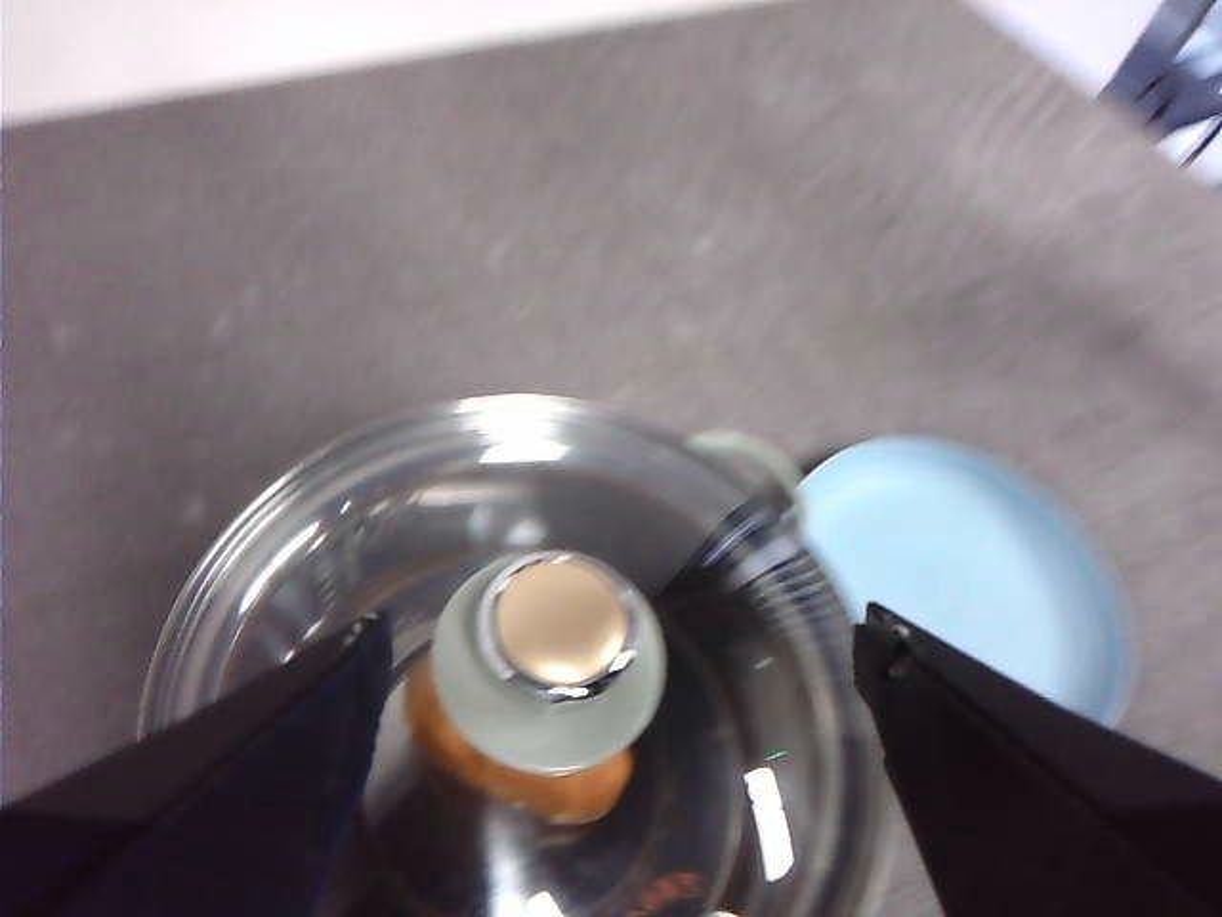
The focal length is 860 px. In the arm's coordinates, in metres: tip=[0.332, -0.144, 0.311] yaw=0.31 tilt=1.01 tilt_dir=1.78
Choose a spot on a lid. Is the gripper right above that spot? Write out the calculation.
Lid: pixel (499, 631)
Spot straight below the gripper: below the picture
Offset right in the picture ≈ -0.020 m
Offset up in the picture ≈ 0.050 m
Picture right, in the arm's axes = (cos(yaw), sin(yaw)) = (cos(0.31), sin(0.31)) = (0.952, 0.305)
Picture up, in the arm's axes = (-sin(yaw), cos(yaw)) = (-0.305, 0.952)
Move = offset right * picture right + offset up * picture up = -0.020 * (0.952, 0.305) + 0.050 * (-0.305, 0.952) = (-0.034, 0.042) m
Target = tip + move = (0.332, -0.144) + (-0.034, 0.042) = (0.298, -0.102) m
Length of the move = sqrt((-0.034)^2 + 0.042^2) = 0.054 m
Lined up (within 0.02 m)? 0.054 >= 0.02, so no
